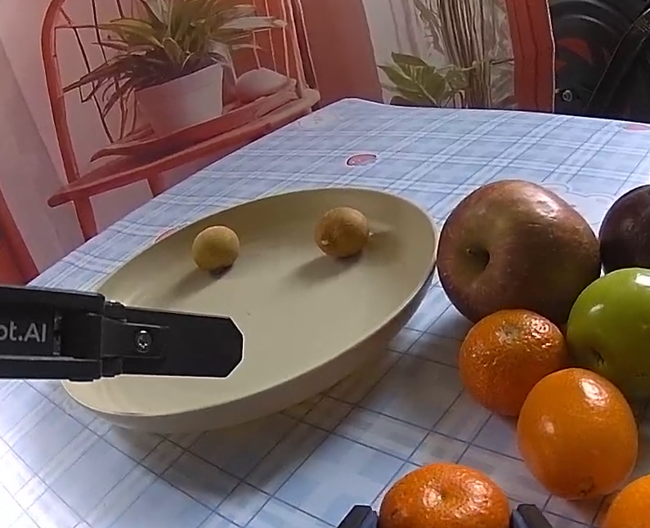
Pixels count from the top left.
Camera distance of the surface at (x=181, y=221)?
0.469m
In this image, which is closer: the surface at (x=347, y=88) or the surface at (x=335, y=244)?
the surface at (x=335, y=244)
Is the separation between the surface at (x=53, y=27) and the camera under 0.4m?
nope
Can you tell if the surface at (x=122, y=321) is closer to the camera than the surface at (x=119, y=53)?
yep
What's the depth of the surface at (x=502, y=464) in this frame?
0.188m
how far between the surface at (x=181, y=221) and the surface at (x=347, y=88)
0.638m
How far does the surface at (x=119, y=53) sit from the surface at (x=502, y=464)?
0.862m
